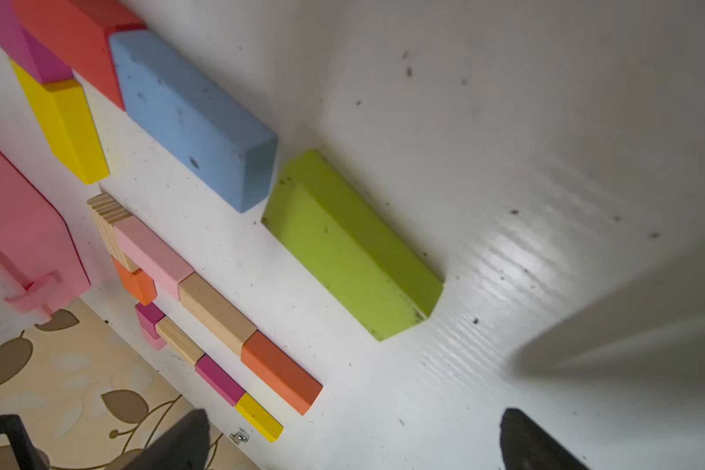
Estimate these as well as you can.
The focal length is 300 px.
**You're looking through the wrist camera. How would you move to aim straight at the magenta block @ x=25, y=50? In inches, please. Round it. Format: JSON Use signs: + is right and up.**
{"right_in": -6, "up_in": 4}

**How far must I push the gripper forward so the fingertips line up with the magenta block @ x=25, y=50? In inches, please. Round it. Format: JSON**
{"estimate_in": 4}

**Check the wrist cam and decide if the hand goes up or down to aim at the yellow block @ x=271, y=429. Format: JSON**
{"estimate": "down"}

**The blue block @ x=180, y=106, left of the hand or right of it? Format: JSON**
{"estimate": "left"}

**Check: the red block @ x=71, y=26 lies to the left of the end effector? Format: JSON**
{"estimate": true}

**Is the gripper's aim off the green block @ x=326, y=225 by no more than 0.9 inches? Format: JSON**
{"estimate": false}

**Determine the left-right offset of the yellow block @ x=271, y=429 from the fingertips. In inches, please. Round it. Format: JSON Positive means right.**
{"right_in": -3}

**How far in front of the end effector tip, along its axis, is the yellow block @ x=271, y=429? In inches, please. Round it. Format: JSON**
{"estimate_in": 5}

